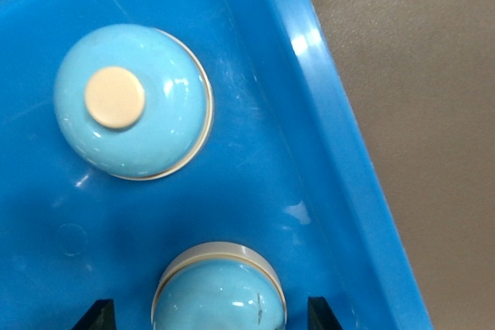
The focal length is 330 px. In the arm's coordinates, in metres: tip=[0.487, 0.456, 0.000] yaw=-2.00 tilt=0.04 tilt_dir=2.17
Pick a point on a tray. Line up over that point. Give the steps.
Tray: at (59, 234)
Where the gripper would land: (210, 304)
Error right in the image ≈ -0.073 m
Error up in the image ≈ 0.037 m
Image right, in the arm's axes = (cos(yaw), sin(yaw)) = (cos(-2.00), sin(-2.00)) = (-0.416, -0.909)
Image up, in the arm's axes = (-sin(yaw), cos(yaw)) = (0.909, -0.416)
Move = error right * image right + error up * image up = -0.073 * (-0.416, -0.909) + 0.037 * (0.909, -0.416) = (0.064, 0.051) m
Goal = tip + move = (0.487, 0.456) + (0.064, 0.051) = (0.551, 0.507) m
Distance to move = sqrt(0.064^2 + 0.051^2) = 0.082 m
Lined up to begin with (within 0.02 m)? 0.082 >= 0.02, so no
